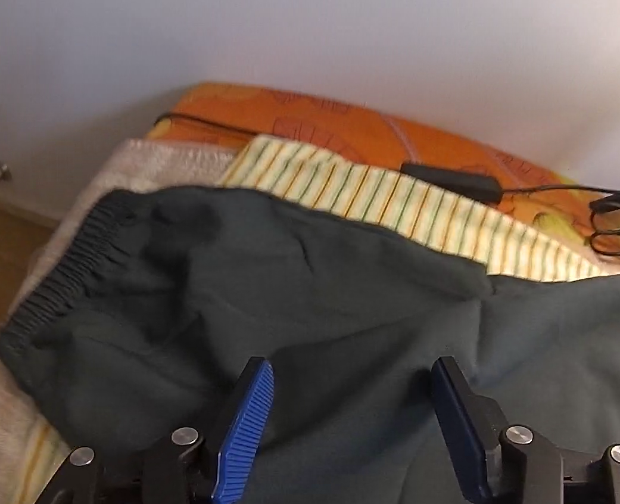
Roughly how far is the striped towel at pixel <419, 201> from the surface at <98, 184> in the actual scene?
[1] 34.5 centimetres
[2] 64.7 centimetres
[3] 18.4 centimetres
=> 3
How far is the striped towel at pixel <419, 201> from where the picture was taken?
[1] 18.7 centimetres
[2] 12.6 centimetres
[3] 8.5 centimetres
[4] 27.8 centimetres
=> 1
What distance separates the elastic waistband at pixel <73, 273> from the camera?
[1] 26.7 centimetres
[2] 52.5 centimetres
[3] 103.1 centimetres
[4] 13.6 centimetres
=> 4
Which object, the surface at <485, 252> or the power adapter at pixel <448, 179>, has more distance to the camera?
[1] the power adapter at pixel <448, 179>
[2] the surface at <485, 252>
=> 1
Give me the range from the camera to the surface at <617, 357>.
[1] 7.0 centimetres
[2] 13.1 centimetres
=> 2
